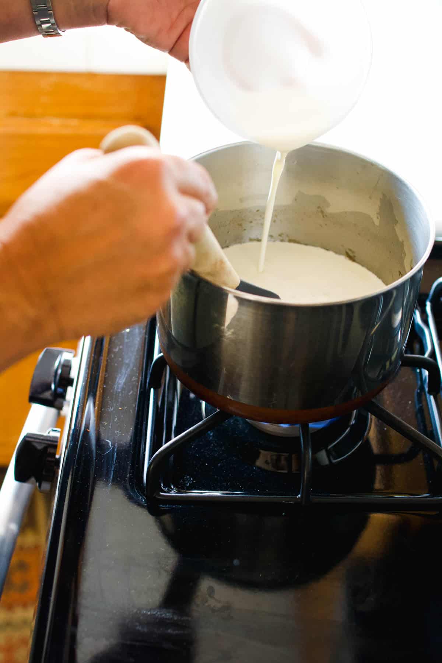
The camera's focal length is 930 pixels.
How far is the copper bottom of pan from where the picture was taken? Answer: 67.5 centimeters
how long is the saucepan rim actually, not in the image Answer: 16.8 centimeters
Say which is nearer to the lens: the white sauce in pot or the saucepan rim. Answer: The saucepan rim
